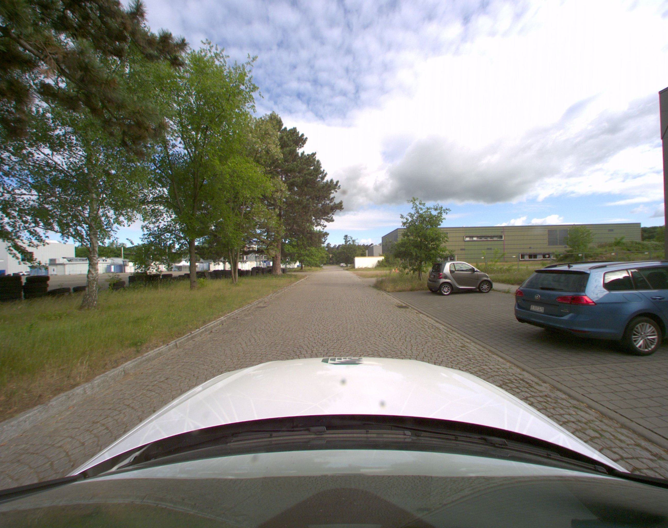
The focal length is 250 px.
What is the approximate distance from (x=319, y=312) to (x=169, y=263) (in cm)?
1162

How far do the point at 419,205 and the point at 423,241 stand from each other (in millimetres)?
2209

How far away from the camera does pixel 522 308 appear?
16.8ft

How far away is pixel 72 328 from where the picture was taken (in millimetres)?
4288

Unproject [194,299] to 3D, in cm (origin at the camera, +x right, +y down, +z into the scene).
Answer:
(-544, 138, 943)

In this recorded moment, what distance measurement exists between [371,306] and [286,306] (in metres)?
3.19

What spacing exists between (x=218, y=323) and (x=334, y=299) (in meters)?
5.07

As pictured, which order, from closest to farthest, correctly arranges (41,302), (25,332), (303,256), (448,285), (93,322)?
1. (25,332)
2. (93,322)
3. (41,302)
4. (448,285)
5. (303,256)

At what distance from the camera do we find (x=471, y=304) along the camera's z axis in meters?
8.87

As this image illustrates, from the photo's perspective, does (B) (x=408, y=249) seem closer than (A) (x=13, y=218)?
No

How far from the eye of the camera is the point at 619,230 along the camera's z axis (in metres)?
68.2

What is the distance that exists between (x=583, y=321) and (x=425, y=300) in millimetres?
6277

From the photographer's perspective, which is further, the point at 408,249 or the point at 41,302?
the point at 408,249

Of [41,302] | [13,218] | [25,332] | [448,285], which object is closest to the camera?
[25,332]

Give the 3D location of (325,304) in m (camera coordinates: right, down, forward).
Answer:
(-0.52, 1.57, 9.56)

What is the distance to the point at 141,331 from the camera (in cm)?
497

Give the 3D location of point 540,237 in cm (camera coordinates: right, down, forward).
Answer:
(5454, -662, 6768)

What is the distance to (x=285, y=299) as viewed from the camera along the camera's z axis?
11.3 metres

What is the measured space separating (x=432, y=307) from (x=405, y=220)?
29.3ft

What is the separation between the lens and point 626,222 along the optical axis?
68.2m

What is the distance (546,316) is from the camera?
4.55m

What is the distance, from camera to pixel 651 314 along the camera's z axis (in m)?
4.14
